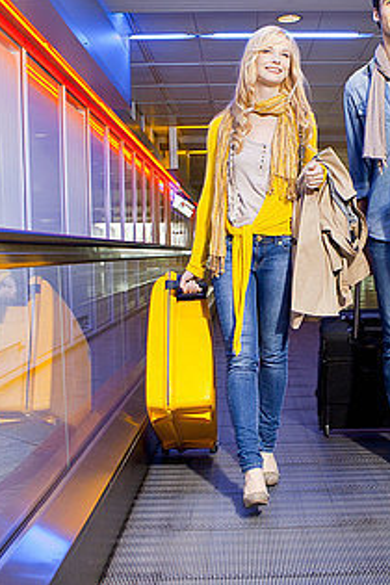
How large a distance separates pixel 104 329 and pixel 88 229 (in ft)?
26.0

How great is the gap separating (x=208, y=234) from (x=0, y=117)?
15.8 ft

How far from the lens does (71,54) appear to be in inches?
313

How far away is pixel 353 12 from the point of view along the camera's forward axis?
30.5 ft

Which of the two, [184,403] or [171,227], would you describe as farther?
[171,227]

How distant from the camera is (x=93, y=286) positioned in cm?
317

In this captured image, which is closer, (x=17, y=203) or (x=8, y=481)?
(x=8, y=481)

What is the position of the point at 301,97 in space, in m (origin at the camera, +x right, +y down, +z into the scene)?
(0.37, -0.67, 2.84)

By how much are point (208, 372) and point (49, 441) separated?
94cm

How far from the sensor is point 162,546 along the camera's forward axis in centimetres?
250

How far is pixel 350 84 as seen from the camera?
10.3 feet

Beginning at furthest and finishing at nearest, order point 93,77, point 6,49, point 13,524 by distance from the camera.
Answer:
point 93,77 > point 6,49 > point 13,524

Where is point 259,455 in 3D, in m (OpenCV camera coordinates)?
(0.22, 0.57, 2.80)

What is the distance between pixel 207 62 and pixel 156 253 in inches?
289

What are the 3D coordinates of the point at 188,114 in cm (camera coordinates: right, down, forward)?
(-11, -362, 1689)

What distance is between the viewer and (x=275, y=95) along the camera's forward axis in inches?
110

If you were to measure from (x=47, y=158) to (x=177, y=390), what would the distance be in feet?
20.5

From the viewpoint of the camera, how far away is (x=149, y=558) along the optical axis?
241cm

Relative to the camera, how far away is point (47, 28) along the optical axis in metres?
7.01

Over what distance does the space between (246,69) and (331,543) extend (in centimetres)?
158

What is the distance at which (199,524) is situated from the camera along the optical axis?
8.79 ft

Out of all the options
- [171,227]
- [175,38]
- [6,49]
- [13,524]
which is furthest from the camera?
[171,227]

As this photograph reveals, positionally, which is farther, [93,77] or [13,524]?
[93,77]
